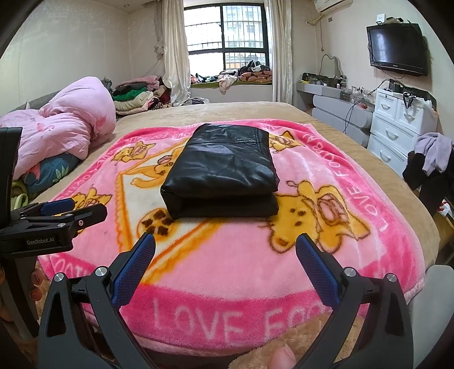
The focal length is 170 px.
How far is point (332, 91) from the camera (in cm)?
174.7
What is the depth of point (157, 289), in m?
0.19
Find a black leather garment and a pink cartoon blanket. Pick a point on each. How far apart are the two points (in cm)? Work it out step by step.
Black leather garment: pixel (224, 176), depth ≈ 28.1 cm
Pink cartoon blanket: pixel (355, 193), depth ≈ 32.6 cm
Difference across the image ≈ 30.9 cm
Depth difference = 32.6 - 28.1 = 4.5 cm
Straight-line distance = sqrt(difference across the image^2 + depth difference^2) = sqrt(30.9^2 + 4.5^2) = 31.2 cm
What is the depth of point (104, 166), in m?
0.56
